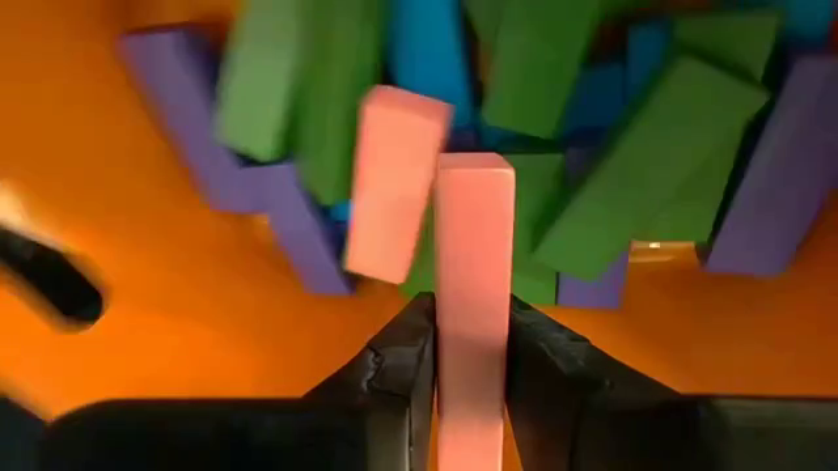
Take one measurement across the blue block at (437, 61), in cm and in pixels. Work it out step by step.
True size ≈ 2.3 cm
Opposite edges: (389, 68), (466, 58)
Apparent size = √((466 − 389)² + (68 − 58)²) = 78 px
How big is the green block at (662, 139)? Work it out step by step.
True size ≈ 6.6 cm
Opposite edges: (546, 263), (726, 73)
Apparent size = √((726 − 546)² + (263 − 73)²) = 262 px
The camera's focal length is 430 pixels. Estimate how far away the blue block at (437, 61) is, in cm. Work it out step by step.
Depth = focal length × true size / apparent size = 430 × 2.3 / 78 = 12.7 cm
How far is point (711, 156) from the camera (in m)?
0.115
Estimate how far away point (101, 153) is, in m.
0.158
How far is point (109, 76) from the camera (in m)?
0.156
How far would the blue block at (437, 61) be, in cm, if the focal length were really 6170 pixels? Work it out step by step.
Depth = focal length × true size / apparent size = 6170 × 2.3 / 78 = 181.9 cm
